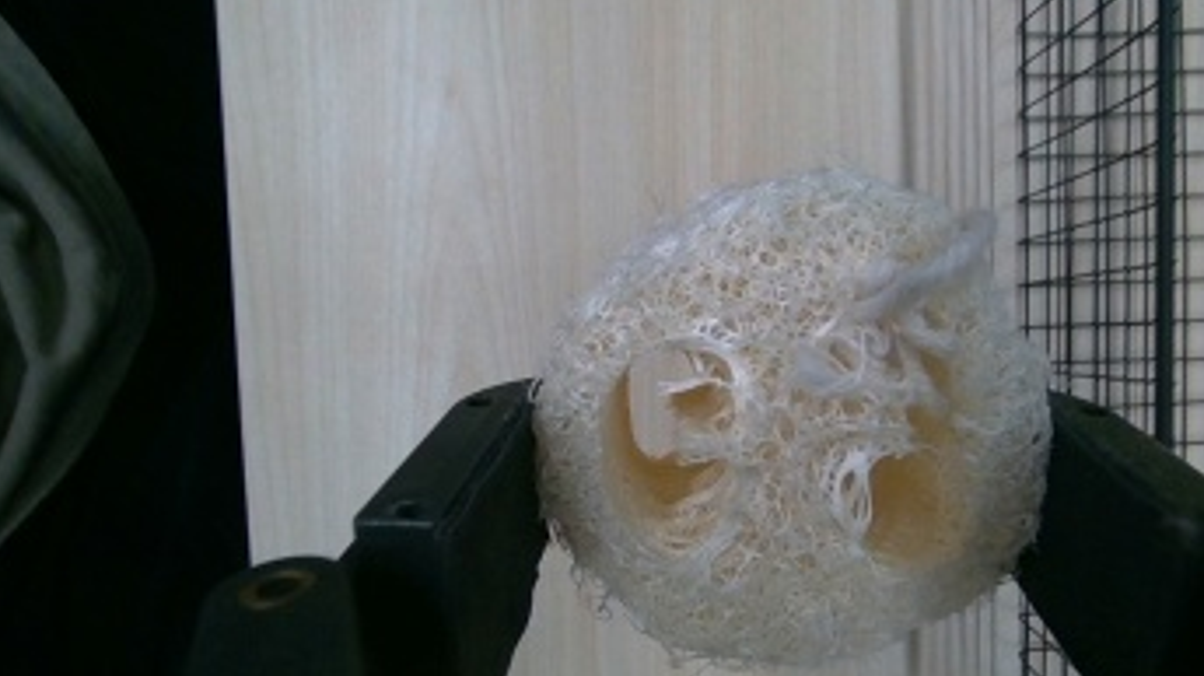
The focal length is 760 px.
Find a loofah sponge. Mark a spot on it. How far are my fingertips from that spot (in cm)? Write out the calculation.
Where the fingertips would meet: at (758, 418), depth: about 11.2 cm
Loofah sponge: at (796, 418), depth: about 7.3 cm
Ahead = object depth - fingertip depth = 7.3 - 11.2 = -3.9 cm
Right of the fingertips: about 0.0 cm
Down from the fingertips: about -0.2 cm
Total distance = sqrt(ahead^2 + right^2 + down^2) = sqrt((-3.9)^2 + 0.0^2 + (-0.2)^2) = 3.9 cm
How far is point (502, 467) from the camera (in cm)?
7.8
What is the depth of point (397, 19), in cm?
23.1
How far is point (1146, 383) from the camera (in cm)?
23.4
